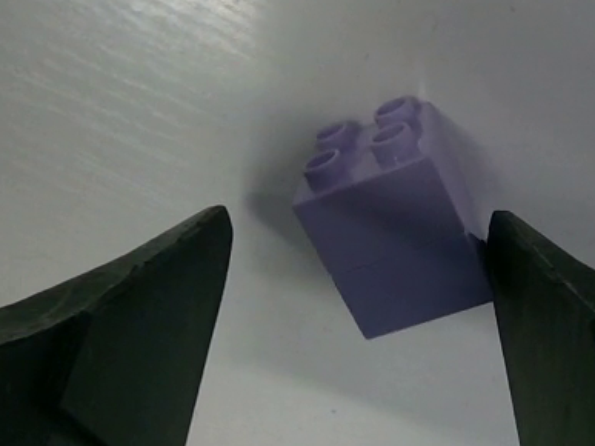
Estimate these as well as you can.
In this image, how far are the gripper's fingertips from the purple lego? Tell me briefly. About 1 inch.
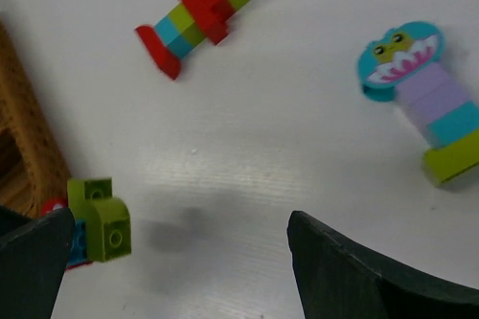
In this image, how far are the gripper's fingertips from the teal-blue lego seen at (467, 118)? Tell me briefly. About 9 inches.
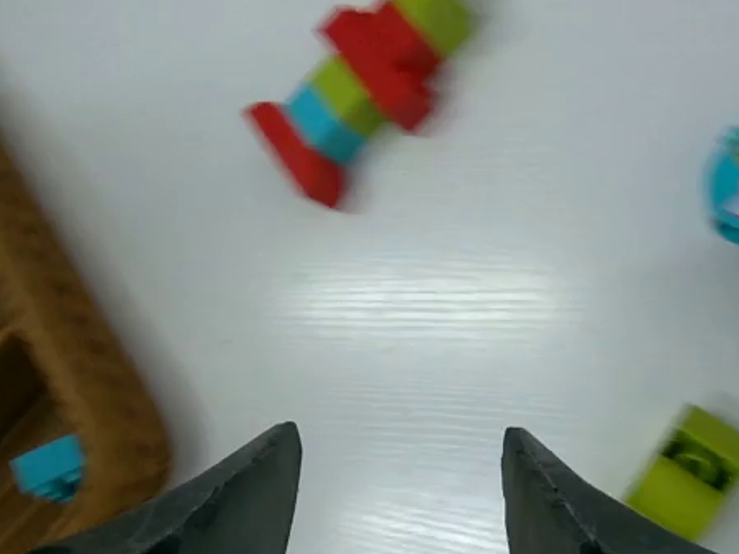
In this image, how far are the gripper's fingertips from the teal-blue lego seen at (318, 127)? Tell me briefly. About 9 inches.
